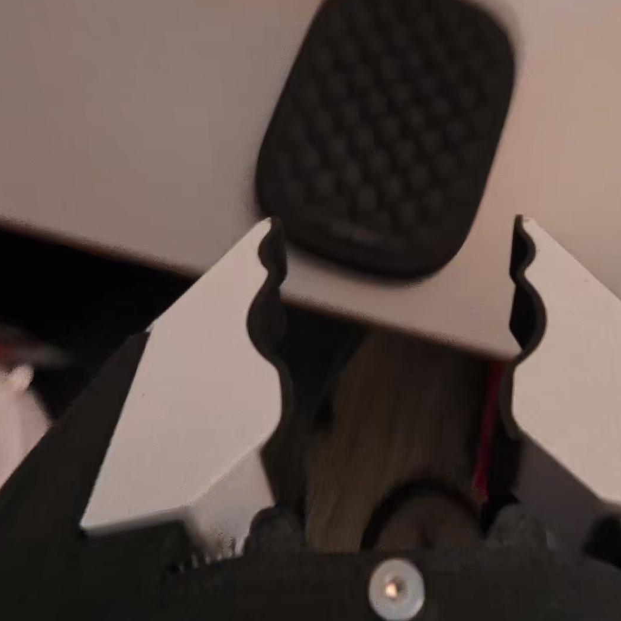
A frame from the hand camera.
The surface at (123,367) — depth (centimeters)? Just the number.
9.3
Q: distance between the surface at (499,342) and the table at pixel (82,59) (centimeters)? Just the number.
28.7
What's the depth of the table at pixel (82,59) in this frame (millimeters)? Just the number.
287
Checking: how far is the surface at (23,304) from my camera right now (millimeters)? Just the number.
407
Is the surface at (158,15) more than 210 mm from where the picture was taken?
Yes.
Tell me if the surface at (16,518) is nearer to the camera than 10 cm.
Yes.
